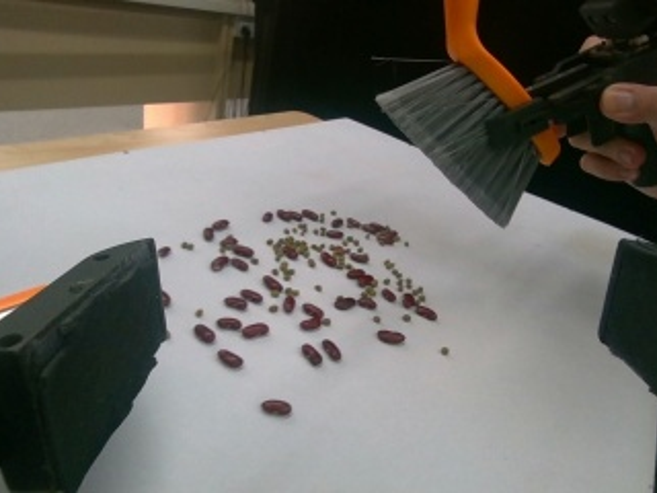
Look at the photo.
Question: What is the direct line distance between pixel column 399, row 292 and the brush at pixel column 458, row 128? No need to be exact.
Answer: Pixel column 399, row 292 and the brush at pixel column 458, row 128 sit about 128 mm from each other.

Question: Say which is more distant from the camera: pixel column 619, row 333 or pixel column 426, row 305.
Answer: Given pixel column 619, row 333 and pixel column 426, row 305, the farther one from the lens is pixel column 426, row 305.

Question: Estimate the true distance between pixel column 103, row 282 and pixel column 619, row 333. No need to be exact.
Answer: A string stretched from pixel column 103, row 282 to pixel column 619, row 333 would measure 96 mm.

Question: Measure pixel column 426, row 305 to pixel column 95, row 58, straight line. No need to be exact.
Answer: The distance separating pixel column 426, row 305 and pixel column 95, row 58 is roughly 1585 mm.

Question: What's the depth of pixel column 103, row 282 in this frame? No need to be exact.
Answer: In this image, the depth of pixel column 103, row 282 is roughly 74 mm.

